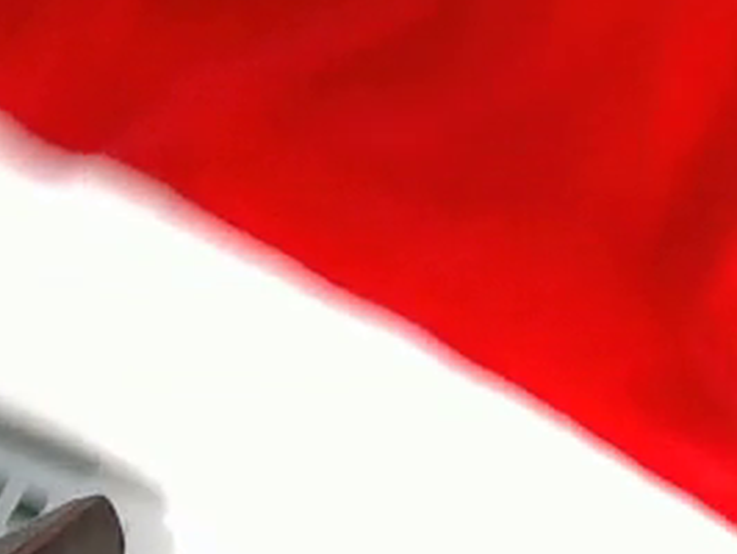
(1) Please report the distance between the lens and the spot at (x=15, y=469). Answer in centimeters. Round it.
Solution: 27 centimeters from the camera.
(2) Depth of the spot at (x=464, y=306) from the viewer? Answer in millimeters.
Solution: 192 millimeters or so.
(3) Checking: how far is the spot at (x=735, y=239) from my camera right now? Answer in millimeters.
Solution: It's 163 millimeters away.
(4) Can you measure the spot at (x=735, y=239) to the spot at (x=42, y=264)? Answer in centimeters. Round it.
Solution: I get 13 centimeters.
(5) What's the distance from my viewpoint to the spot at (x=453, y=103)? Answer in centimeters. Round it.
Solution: I'd say 16 centimeters.
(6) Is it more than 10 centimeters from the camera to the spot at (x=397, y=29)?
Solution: yes
